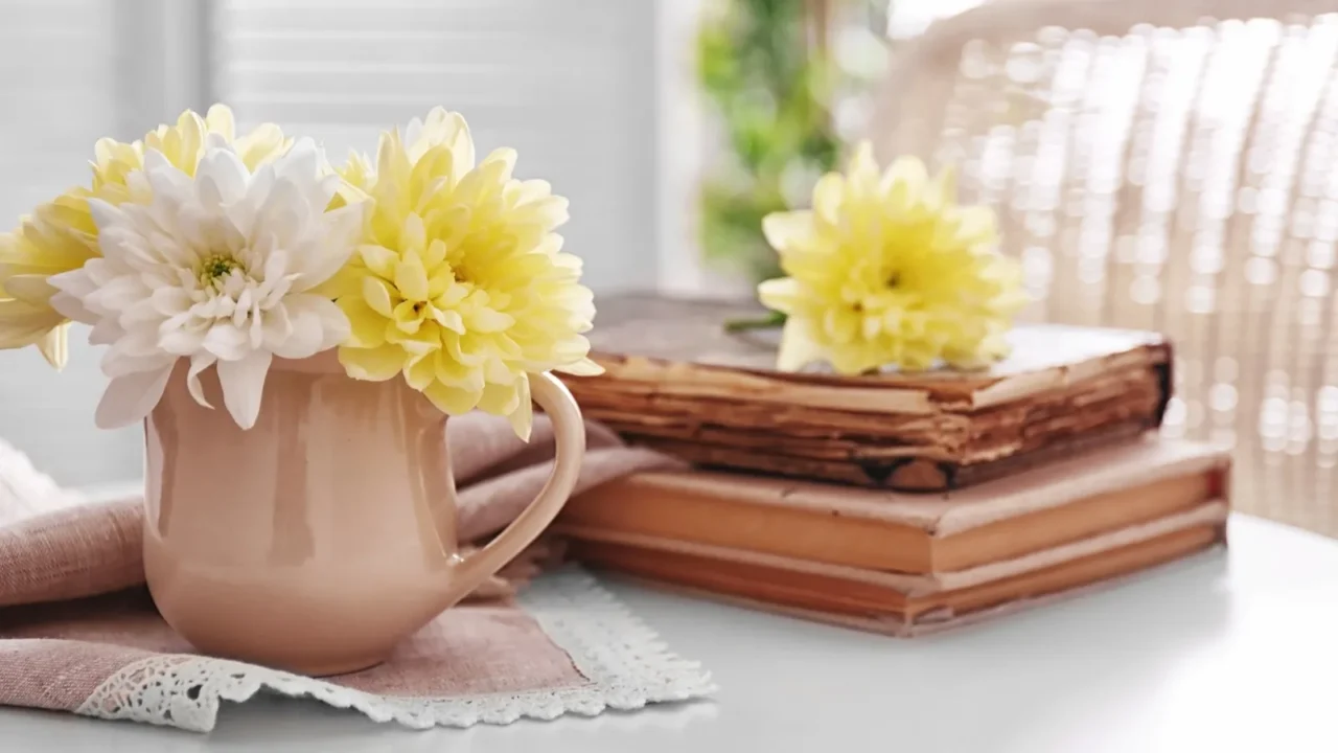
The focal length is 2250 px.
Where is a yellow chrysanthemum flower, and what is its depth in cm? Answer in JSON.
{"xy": [462, 276], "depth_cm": 58.3}
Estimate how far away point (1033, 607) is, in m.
0.70
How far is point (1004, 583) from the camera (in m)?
0.69
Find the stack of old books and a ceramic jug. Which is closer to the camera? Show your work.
Stack of old books: at (889, 471), depth ≈ 69.2 cm
Ceramic jug: at (318, 516), depth ≈ 59.1 cm
Compare the depths: 59.1 < 69.2
Answer: ceramic jug
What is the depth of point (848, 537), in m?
0.68
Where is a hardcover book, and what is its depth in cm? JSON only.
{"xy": [908, 533], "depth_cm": 66.4}
